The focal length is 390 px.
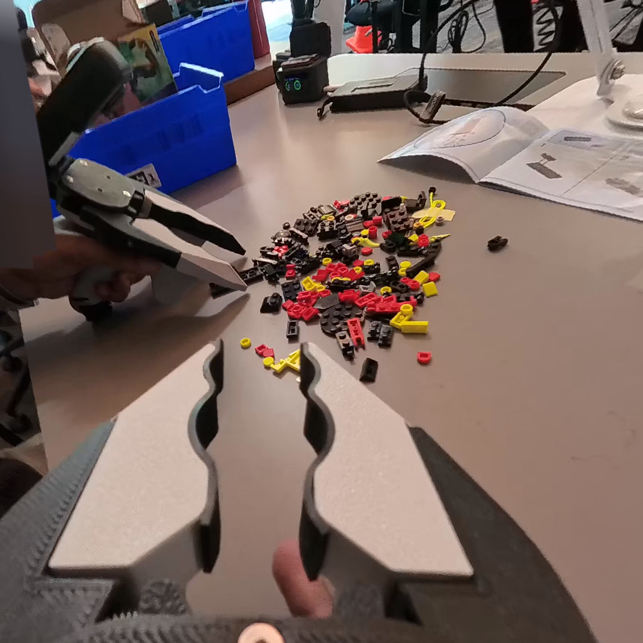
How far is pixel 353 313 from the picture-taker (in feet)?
0.982

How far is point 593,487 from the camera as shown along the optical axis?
18.6 cm

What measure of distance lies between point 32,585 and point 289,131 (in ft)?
2.218

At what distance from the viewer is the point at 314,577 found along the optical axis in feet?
0.240

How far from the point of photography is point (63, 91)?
0.809 ft

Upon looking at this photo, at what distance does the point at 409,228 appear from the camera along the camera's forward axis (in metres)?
0.363

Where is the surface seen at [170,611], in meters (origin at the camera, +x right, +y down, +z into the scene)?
(-0.022, 0.042, 0.048)

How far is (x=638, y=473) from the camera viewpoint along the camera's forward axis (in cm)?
18.9

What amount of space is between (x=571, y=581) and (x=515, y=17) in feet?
8.516

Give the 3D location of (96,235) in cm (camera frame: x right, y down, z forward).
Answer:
(-17.7, -6.5, 29.3)

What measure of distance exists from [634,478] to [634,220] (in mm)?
215

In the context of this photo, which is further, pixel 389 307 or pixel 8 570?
pixel 389 307

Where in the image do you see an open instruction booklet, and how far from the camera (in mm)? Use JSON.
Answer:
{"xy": [565, 159], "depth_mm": 406}

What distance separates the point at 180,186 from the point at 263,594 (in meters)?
0.529

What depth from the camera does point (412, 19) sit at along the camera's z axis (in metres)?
2.416

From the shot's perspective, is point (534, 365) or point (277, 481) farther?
point (534, 365)

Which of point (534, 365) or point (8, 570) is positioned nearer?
point (8, 570)

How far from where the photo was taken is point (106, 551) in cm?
5.5
